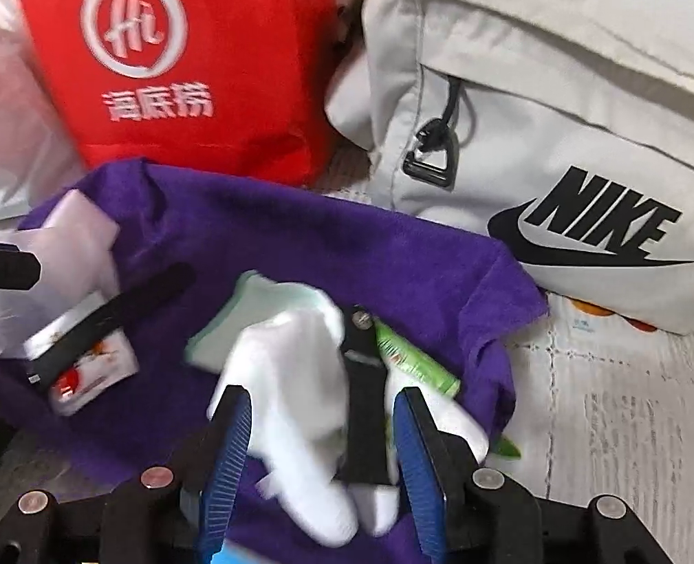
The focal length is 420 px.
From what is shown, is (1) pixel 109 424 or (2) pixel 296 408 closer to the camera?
(2) pixel 296 408

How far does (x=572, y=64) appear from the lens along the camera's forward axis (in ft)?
0.59

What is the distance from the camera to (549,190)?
21.0 centimetres

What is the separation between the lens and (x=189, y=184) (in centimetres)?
29.8

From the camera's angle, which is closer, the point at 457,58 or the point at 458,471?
the point at 458,471

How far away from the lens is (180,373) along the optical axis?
22.6 centimetres

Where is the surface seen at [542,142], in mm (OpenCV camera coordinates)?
(105, -74, 201)

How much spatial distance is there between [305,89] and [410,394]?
0.745 feet

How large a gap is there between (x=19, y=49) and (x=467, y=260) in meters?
0.46

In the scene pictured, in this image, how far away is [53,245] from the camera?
21.9 cm

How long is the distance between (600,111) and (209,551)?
0.817ft

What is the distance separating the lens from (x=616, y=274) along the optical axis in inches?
8.91

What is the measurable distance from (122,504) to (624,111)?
0.27 meters

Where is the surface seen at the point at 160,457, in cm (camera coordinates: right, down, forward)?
(-9.8, 9.3, 19.4)

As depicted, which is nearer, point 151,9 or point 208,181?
point 151,9

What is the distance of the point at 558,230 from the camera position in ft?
0.73

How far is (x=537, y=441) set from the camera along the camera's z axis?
0.20m
